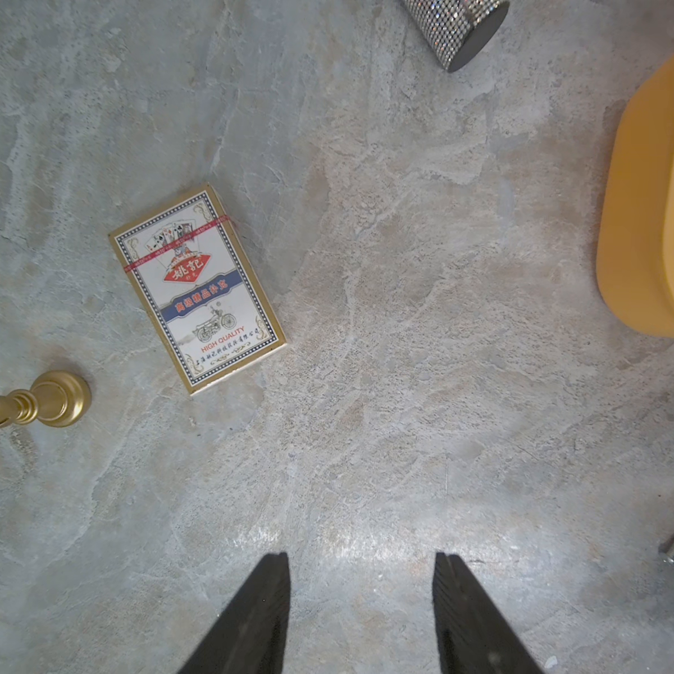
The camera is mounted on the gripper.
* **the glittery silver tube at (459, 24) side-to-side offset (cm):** 4 right
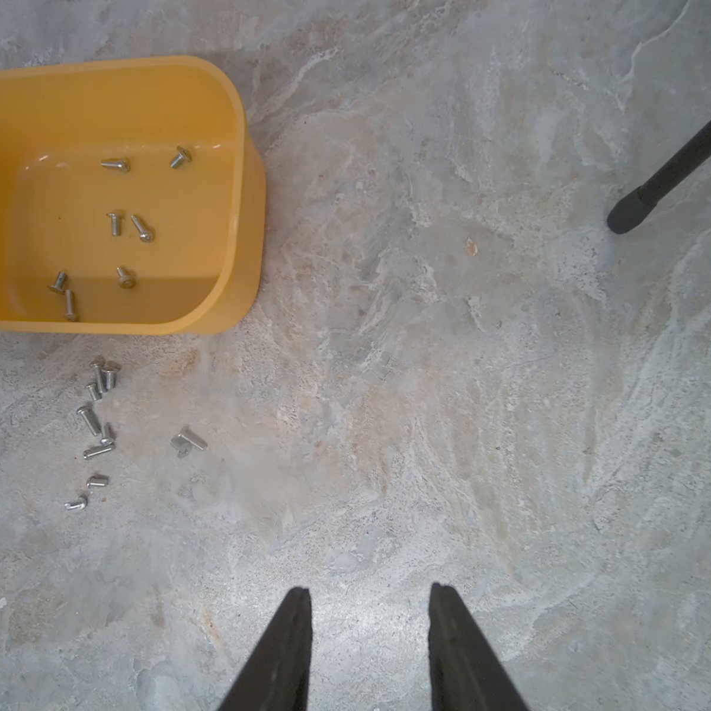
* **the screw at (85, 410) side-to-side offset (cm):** 23 left
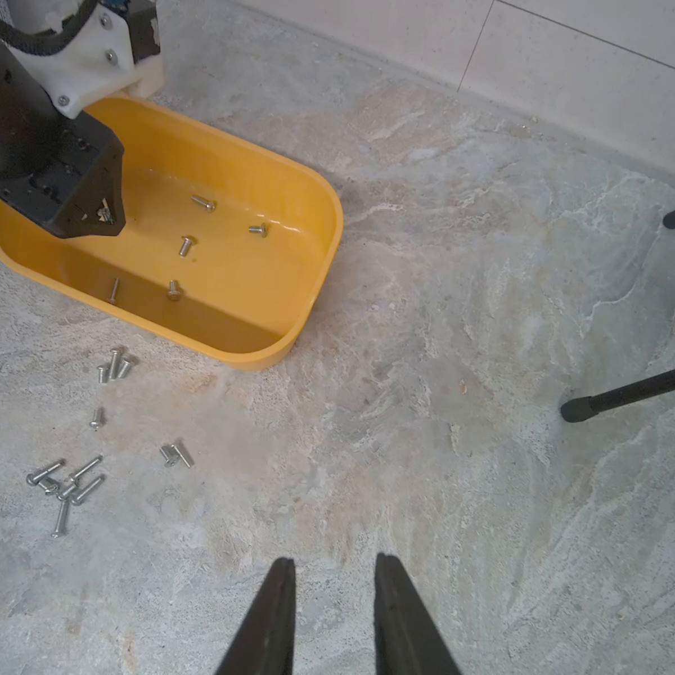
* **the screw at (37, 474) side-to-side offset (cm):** 23 left
